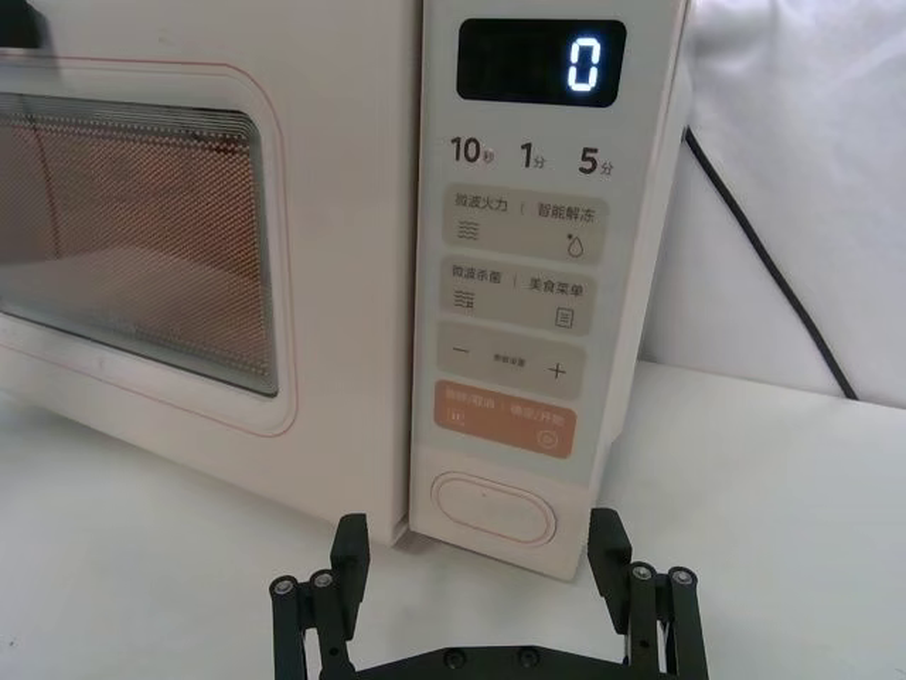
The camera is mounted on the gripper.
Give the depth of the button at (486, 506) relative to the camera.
Close to 246 millimeters.

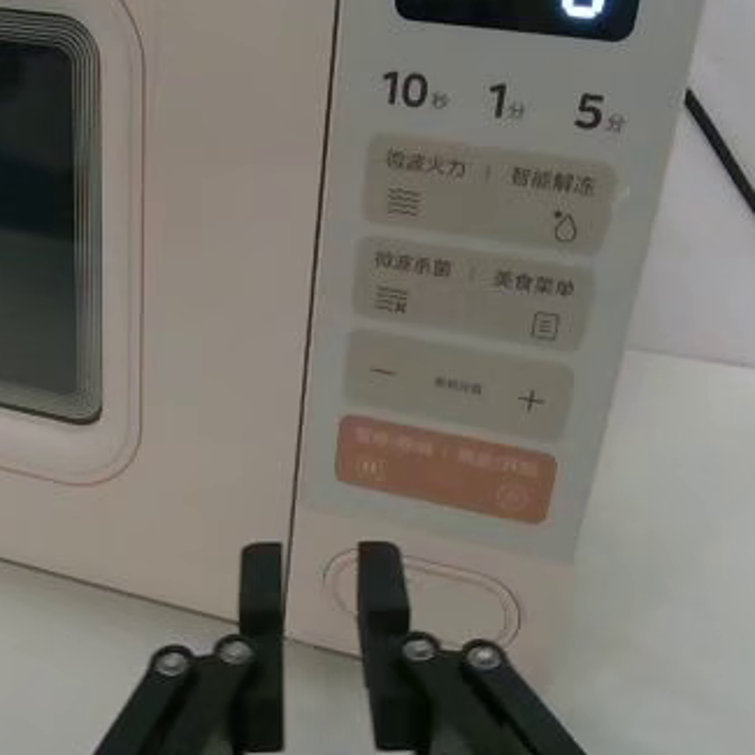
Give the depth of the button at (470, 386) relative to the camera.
Close to 239 millimeters.

